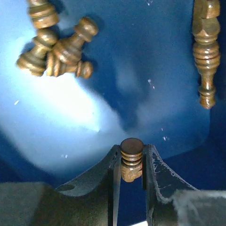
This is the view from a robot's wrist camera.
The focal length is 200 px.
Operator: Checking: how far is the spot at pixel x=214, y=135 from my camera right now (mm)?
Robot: 177
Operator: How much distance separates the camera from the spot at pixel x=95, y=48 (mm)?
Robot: 134
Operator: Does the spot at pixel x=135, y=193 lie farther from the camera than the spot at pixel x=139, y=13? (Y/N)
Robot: Y
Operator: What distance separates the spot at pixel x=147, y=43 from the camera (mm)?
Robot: 135
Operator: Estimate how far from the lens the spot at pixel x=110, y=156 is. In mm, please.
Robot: 116
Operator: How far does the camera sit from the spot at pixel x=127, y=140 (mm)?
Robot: 139
